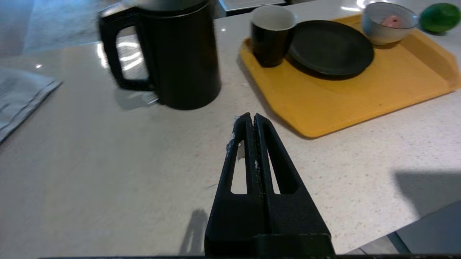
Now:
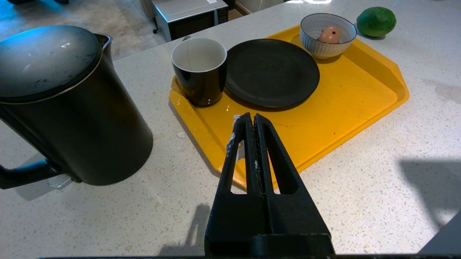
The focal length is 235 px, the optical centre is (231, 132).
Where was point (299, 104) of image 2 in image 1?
[349, 77]
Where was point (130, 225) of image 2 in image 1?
[199, 140]
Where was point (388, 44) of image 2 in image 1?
[448, 40]
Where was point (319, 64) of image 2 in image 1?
[374, 49]
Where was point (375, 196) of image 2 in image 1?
[411, 159]
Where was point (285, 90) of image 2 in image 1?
[340, 64]
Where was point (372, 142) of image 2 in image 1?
[415, 118]
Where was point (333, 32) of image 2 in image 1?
[394, 20]
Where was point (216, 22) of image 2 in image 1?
hidden
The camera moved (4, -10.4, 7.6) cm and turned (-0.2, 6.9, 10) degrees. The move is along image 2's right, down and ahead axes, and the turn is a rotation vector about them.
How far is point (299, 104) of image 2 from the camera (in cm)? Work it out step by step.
In image 1: (349, 77)
Lens distortion: small
With the camera's turn undone = (349, 77) rotated by (0.2, -6.9, -10) degrees = (305, 62)
Shift in y = 62 - 104 = -42 px
Pixels from centre = 62 - 132 = -70 px
Depth = (focal length · move down - pixels from centre · move ahead) / shift = (235 · (-10.4) - (-70) · 7.6) / (-42) = (-2444 - (-532)) / (-42) = -1912 / (-42) = 45.5 cm
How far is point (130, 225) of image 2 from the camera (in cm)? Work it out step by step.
In image 1: (199, 140)
Lens distortion: small
With the camera's turn undone = (199, 140) rotated by (0.2, -6.9, -10) degrees = (172, 147)
Shift in y = 147 - 225 = -78 px
Pixels from centre = 147 - 132 = 15 px
Depth = (focal length · move down - pixels from centre · move ahead) / shift = (235 · (-10.4) - 15 · 7.6) / (-78) = (-2444 - 114) / (-78) = -2558 / (-78) = 32.8 cm
